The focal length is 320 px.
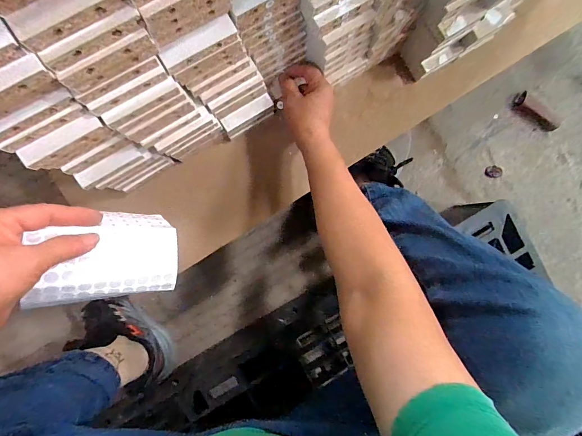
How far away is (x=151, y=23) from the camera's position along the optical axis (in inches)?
9.61

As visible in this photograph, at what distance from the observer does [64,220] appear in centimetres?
27.4

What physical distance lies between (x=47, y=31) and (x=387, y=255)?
32.3cm

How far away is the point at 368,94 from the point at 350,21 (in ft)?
0.531

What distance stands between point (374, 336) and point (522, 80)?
729mm

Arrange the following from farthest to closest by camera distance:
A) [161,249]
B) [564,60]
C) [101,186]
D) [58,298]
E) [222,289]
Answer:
[564,60] → [222,289] → [101,186] → [161,249] → [58,298]

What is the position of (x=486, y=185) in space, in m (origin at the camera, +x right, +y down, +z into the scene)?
(0.420, -0.071, 0.699)

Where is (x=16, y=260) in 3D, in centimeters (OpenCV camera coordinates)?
(-19.2, 3.0, 22.7)

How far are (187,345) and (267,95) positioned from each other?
46.6cm

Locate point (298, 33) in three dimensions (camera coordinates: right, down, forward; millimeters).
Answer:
(9, -227, 400)

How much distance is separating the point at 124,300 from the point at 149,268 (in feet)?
0.944

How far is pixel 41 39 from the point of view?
0.713 feet

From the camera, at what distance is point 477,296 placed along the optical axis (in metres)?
0.309

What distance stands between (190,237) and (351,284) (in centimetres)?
26.6

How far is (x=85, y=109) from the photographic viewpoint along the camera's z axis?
290 mm

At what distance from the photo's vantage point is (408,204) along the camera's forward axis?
46.5cm

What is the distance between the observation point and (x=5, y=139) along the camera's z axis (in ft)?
0.895

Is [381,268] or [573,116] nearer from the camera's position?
[381,268]

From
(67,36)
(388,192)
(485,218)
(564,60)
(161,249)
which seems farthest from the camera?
(564,60)

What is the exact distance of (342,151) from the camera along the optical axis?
0.521 meters

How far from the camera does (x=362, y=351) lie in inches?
11.16

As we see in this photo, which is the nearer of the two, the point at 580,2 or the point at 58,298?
the point at 58,298

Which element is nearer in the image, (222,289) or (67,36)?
(67,36)
